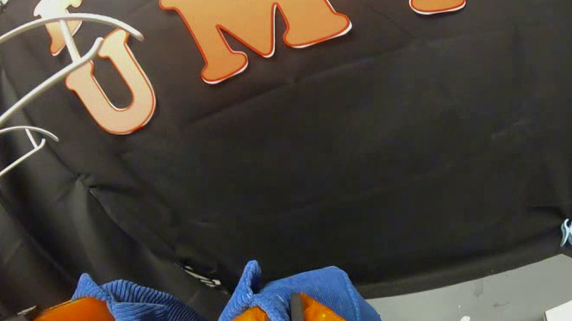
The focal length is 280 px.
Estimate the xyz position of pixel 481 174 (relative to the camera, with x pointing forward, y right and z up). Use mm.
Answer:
(657, 571, -33)

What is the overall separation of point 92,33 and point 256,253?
3.237 feet

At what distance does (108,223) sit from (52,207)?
245 millimetres

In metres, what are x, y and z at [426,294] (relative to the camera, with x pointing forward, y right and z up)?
(0.967, 0.631, -0.657)

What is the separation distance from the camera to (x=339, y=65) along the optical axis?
0.57m

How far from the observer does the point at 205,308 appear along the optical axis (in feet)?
3.13

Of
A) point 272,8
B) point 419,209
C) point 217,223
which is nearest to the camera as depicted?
point 272,8

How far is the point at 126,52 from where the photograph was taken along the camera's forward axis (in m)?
0.58

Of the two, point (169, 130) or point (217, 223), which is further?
point (217, 223)

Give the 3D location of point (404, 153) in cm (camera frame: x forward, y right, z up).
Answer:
(66.7, 30.5, 2.4)

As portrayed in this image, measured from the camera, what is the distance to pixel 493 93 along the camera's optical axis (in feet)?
1.76

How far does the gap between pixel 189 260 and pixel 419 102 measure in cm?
99.0

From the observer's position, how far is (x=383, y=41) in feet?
1.75

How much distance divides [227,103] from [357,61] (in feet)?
1.06

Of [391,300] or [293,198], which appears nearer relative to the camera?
[293,198]

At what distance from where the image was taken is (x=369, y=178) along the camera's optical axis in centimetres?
71.8

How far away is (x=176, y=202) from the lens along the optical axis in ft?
2.78

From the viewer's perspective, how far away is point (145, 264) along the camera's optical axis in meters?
0.92

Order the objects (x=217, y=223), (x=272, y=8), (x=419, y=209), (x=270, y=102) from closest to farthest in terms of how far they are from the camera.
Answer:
(x=272, y=8) < (x=270, y=102) < (x=419, y=209) < (x=217, y=223)

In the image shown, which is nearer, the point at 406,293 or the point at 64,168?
the point at 64,168

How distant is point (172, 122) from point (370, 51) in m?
0.53

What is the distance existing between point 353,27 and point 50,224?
4.036ft

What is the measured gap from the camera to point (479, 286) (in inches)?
33.98
